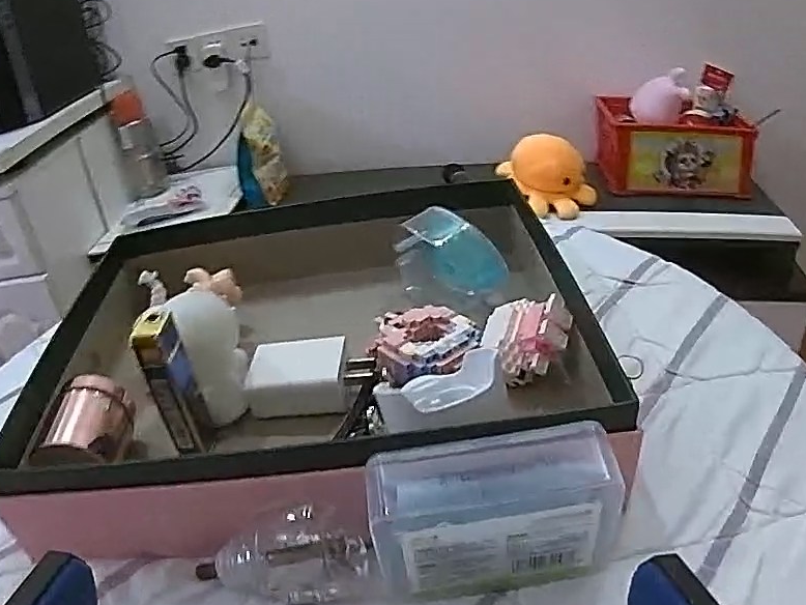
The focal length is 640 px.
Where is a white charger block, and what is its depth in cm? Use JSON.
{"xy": [292, 377], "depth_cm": 31.6}
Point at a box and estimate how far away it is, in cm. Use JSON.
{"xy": [315, 270], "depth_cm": 43.7}
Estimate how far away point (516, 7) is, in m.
1.19
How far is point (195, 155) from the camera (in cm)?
148.3
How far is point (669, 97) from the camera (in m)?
1.10
